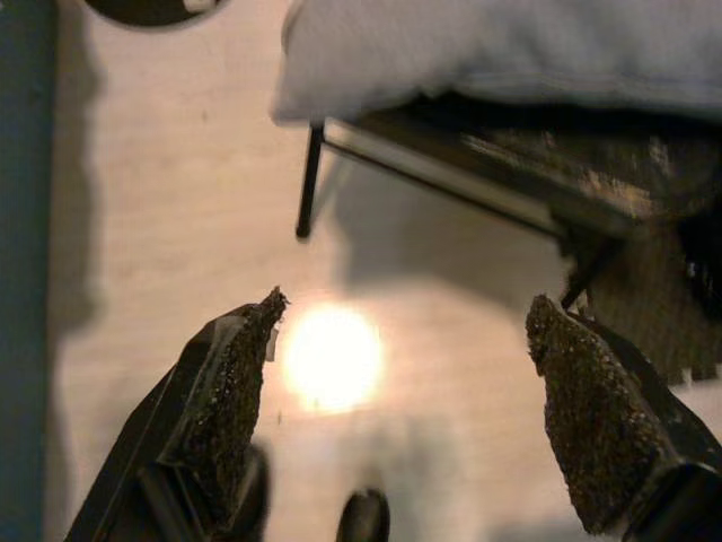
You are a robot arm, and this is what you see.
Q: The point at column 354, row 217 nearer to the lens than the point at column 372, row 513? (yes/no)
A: no
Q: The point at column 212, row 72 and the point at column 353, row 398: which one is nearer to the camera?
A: the point at column 353, row 398
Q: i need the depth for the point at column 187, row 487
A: 6.6 cm
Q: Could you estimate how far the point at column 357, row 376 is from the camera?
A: 74.9 cm
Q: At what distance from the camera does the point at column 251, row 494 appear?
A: 69.7 cm
